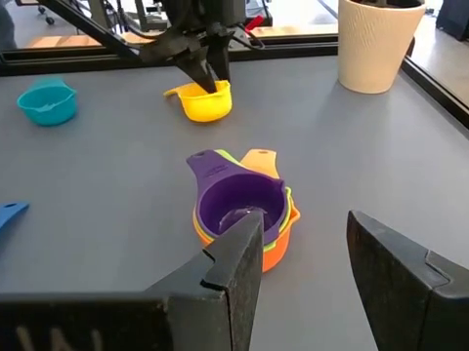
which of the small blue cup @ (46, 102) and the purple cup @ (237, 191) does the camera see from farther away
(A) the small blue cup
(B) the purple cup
(A)
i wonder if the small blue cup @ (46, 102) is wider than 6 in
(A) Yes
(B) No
(B)
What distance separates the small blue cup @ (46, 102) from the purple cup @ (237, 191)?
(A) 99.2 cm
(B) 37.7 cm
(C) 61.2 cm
(B)
